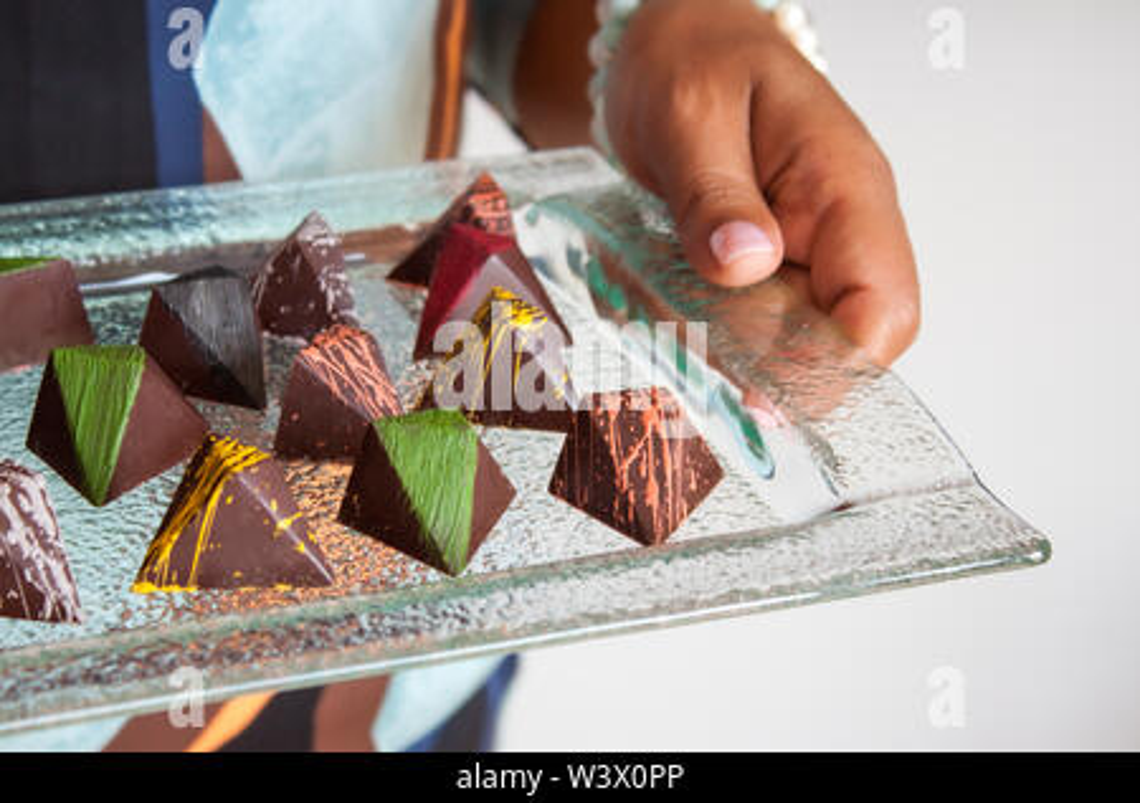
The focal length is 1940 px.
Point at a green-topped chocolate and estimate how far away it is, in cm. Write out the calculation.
Position in the image: (110, 421)
Opposite edges: (36, 401), (198, 444)
Size in pixels = sqrt((198 - 36)^2 + (444 - 401)^2) = 168 px
Real size: about 2.7 cm
Distance = focal length * real size / size in pixels = 1940 * 2.7 / 168 = 31.2 cm
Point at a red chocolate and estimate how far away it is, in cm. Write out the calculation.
Position in the image: (475, 284)
Opposite edges: (421, 317), (525, 259)
Size in pixels = sqrt((525 - 421)^2 + (317 - 259)^2) = 119 px
Real size: about 2.1 cm
Distance = focal length * real size / size in pixels = 1940 * 2.1 / 119 = 34.2 cm
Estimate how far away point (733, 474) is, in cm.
31.4
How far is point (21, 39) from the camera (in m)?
0.362
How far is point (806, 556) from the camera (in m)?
0.283
